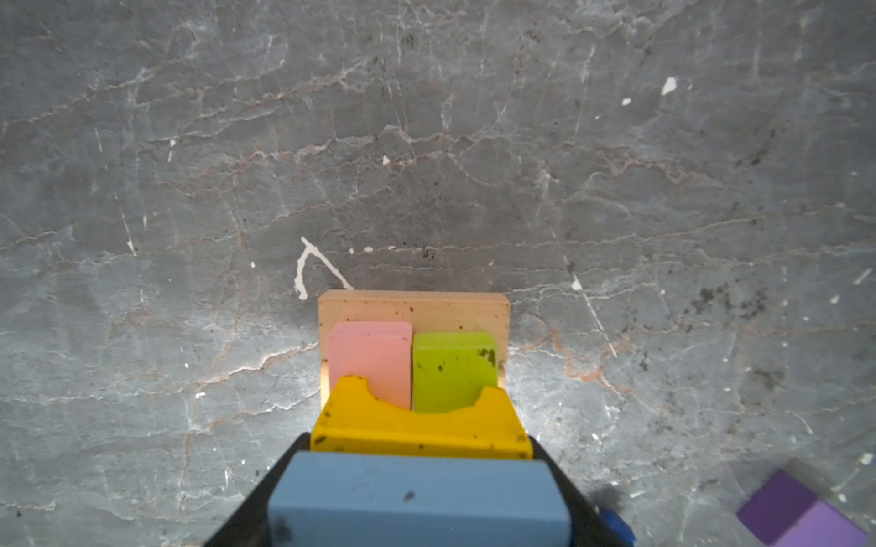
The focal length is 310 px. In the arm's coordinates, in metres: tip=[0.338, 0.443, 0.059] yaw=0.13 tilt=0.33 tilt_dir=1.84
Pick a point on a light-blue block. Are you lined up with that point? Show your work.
Light-blue block: at (363, 500)
Going straight down, the gripper lands at: (418, 421)
Error right in the image ~ -0.010 m
Error up in the image ~ 0.011 m (measured parallel to the ground, though from here the point appears below the landing spot)
Image right, in the arm's axes = (cos(yaw), sin(yaw)) = (cos(0.13), sin(0.13)) = (0.992, 0.130)
Image up, in the arm's axes = (-sin(yaw), cos(yaw)) = (-0.130, 0.992)
Move = error right * image right + error up * image up = -0.010 * (0.992, 0.130) + 0.011 * (-0.130, 0.992) = (-0.011, 0.010) m
Goal = tip + move = (0.338, 0.443) + (-0.011, 0.010) = (0.327, 0.453) m
Distance to move = sqrt((-0.011)**2 + 0.010**2) = 0.015 m
Lined up (within 0.02 m)? 0.015 < 0.02, so yes
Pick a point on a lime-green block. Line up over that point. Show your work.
Lime-green block: at (454, 358)
Going straight down, the gripper lands at: (418, 421)
Error right in the image ~ 0.012 m
Error up in the image ~ 0.022 m
Image right, in the arm's axes = (cos(yaw), sin(yaw)) = (cos(0.13), sin(0.13)) = (0.992, 0.130)
Image up, in the arm's axes = (-sin(yaw), cos(yaw)) = (-0.130, 0.992)
Move = error right * image right + error up * image up = 0.012 * (0.992, 0.130) + 0.022 * (-0.130, 0.992) = (0.009, 0.023) m
Goal = tip + move = (0.338, 0.443) + (0.009, 0.023) = (0.347, 0.466) m
Distance to move = sqrt(0.009**2 + 0.023**2) = 0.025 m
Already lined up (within 0.02 m)? 0.025 >= 0.02, so no
